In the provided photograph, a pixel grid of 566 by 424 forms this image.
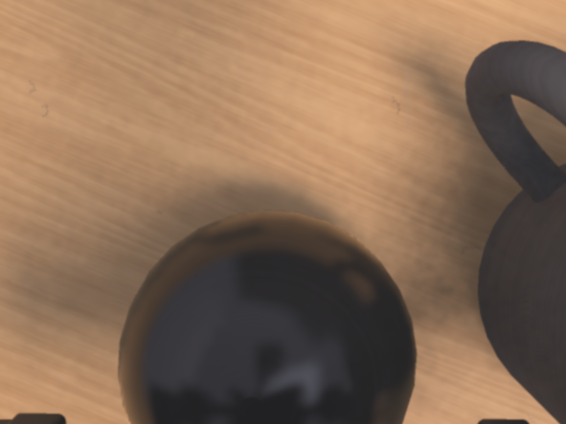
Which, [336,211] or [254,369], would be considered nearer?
[254,369]

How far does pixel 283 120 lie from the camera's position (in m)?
0.167

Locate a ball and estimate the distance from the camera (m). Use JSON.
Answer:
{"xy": [267, 339], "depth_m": 0.104}

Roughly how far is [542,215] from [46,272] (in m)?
0.136

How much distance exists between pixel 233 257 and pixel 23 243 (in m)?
0.089

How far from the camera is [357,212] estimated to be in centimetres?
16.6

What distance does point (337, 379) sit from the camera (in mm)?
105

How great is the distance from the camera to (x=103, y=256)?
0.172m

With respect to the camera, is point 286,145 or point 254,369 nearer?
point 254,369

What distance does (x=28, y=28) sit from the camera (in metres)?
0.172

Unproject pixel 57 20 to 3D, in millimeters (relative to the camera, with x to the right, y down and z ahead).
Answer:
(-64, -55, 171)

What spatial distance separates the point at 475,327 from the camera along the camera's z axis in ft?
0.540

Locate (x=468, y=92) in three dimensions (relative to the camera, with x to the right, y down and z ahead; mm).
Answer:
(40, -26, 124)

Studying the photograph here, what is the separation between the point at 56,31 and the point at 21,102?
23mm

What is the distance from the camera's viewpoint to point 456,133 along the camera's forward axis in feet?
0.536

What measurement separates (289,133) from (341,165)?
0.057ft

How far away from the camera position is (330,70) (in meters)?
0.165
